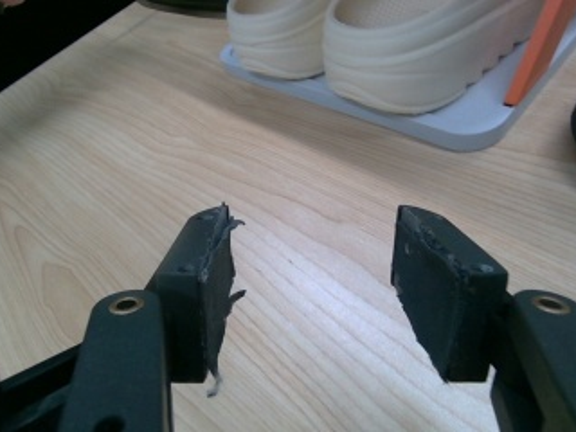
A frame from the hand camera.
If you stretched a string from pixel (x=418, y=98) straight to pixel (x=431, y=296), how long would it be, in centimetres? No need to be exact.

I get 16 centimetres.

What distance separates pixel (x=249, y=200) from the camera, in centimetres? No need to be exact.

Roughly 24 centimetres.

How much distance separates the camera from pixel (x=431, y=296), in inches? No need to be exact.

It's roughly 3 inches from the lens.

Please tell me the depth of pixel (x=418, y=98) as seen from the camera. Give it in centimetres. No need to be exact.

About 21 centimetres from the camera.

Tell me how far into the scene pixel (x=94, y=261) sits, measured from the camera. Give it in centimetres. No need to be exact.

Looks like 24 centimetres.

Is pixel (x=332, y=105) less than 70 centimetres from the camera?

Yes.

